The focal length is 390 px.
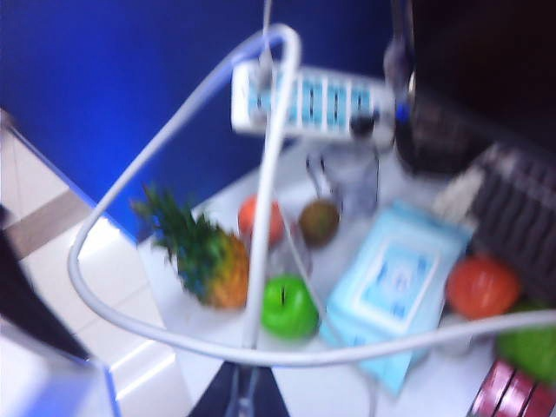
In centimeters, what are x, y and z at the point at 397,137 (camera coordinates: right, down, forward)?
(18.8, -11.4, 65.0)

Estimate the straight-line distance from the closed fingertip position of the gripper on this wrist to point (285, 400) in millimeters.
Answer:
446

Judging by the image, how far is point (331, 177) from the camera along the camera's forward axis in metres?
0.568

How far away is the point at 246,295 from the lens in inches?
21.78

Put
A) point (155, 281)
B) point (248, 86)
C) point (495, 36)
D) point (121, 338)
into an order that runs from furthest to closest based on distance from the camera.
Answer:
point (121, 338)
point (155, 281)
point (248, 86)
point (495, 36)

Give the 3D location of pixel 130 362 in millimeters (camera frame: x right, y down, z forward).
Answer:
(-545, 556, 1420)

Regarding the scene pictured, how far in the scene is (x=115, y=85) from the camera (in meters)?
0.512

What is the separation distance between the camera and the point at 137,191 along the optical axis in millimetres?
627

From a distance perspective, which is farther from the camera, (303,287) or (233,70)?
(233,70)

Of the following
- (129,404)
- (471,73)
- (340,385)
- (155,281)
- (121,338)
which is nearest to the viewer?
(471,73)

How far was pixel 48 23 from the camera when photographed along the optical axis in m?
0.435

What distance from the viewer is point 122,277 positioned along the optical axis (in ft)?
5.343

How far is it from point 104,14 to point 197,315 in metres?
0.417

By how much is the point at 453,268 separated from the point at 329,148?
0.245m

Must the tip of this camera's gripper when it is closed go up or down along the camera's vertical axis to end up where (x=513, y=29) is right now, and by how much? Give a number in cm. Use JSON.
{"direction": "up", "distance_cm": 17.7}

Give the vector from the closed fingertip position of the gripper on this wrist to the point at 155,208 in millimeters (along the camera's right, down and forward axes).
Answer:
(-139, -35, 362)

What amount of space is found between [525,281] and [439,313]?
10.3 centimetres

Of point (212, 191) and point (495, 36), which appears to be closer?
point (495, 36)

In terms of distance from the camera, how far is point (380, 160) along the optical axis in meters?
0.676

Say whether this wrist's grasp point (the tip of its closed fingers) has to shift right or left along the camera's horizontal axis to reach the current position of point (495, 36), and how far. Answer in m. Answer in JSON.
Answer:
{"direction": "right", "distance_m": 0.186}

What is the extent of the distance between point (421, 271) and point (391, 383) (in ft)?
0.448

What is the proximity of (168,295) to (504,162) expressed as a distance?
0.532m

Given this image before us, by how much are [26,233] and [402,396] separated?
191.5cm

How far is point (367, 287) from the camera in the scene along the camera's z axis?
499mm

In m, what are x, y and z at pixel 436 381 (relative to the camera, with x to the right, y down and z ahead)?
(0.177, 0.201, 0.457)

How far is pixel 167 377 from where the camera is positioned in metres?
1.346

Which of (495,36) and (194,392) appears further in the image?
(194,392)
